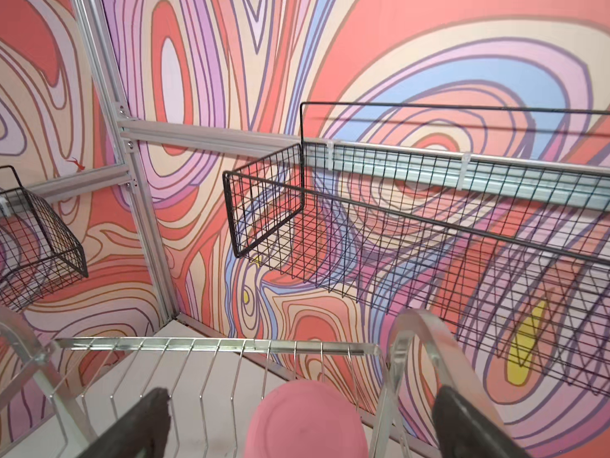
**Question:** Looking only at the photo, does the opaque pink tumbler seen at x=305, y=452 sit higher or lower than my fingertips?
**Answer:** In the photo, the opaque pink tumbler seen at x=305, y=452 appears lower than the fingertips.

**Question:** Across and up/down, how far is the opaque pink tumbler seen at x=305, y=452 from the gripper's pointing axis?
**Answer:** You'd move 0.6 cm right and 5.2 cm down.

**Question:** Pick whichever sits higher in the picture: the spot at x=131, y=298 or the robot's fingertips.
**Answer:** In the picture, the spot at x=131, y=298 appears higher than the robot's fingertips.

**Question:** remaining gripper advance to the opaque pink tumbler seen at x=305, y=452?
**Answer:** Still 1.3 cm.

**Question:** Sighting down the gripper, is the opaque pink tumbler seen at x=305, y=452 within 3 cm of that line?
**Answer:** no

